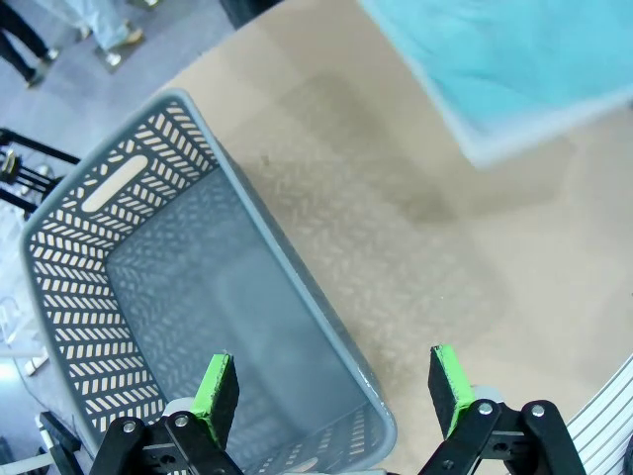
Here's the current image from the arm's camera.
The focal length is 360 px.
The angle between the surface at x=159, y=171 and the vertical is 4 degrees.
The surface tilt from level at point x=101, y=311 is 90 degrees.
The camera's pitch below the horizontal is 75 degrees.
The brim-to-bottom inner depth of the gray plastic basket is 12.2 cm.
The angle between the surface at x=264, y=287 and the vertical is 89 degrees.
